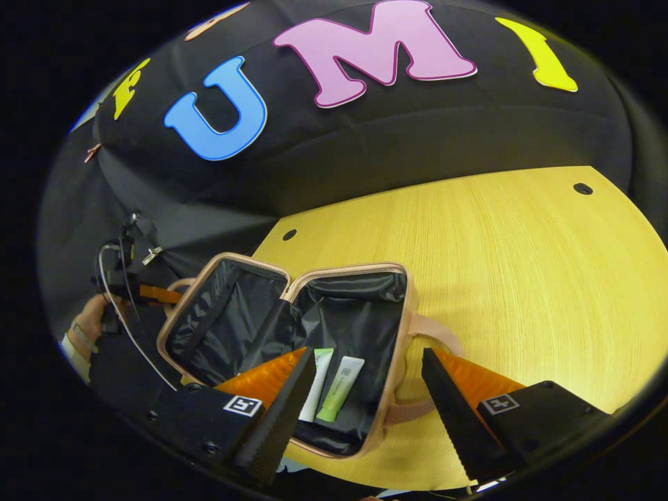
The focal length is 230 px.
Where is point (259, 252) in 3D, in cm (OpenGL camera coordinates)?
(-25.9, -0.6, -74.5)

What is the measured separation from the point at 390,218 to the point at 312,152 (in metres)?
0.273

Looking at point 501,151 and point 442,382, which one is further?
point 501,151

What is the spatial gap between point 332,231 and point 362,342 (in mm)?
374

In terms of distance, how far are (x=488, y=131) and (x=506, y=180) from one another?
0.498 ft

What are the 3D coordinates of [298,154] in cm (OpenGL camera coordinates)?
(-9.9, 27.7, -52.0)

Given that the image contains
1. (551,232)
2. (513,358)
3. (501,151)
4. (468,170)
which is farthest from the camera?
(468,170)

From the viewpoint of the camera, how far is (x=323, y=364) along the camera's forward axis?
29.3 centimetres

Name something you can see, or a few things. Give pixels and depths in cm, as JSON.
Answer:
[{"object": "yellow table", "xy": [529, 278], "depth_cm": 23.1}, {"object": "suitcase", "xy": [292, 327], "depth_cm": 37.3}]

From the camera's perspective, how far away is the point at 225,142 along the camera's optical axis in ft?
1.594

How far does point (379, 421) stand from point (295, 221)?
0.704 m

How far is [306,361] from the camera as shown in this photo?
12.4cm

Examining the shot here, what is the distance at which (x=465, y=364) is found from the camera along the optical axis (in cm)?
9.9

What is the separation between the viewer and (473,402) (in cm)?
6.0

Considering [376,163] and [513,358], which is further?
[376,163]

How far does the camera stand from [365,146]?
0.472 meters

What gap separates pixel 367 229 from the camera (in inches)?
20.87

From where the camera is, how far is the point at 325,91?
0.357m
